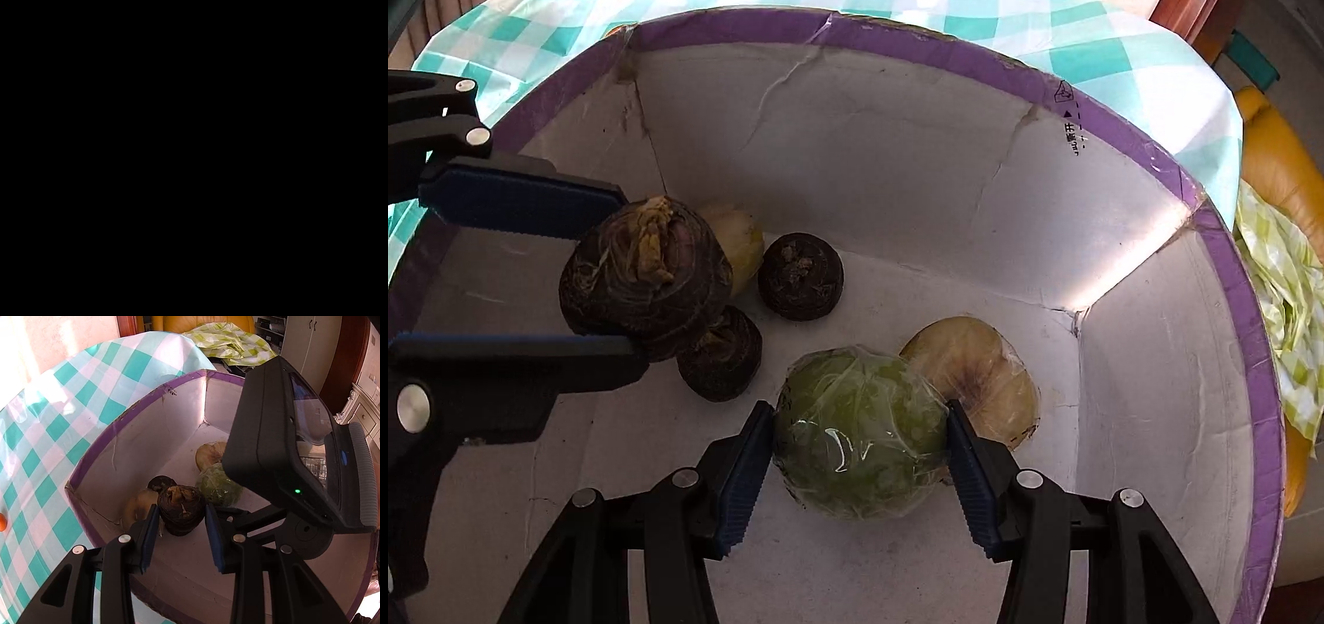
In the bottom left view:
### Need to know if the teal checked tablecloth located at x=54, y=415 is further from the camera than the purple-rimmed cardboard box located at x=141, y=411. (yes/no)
Yes

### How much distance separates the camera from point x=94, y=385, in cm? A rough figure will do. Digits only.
29

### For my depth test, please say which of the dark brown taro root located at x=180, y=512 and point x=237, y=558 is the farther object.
dark brown taro root located at x=180, y=512

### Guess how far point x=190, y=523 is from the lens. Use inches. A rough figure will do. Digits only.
4

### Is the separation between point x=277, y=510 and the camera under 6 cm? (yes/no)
No

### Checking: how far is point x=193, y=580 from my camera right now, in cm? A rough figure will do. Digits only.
16

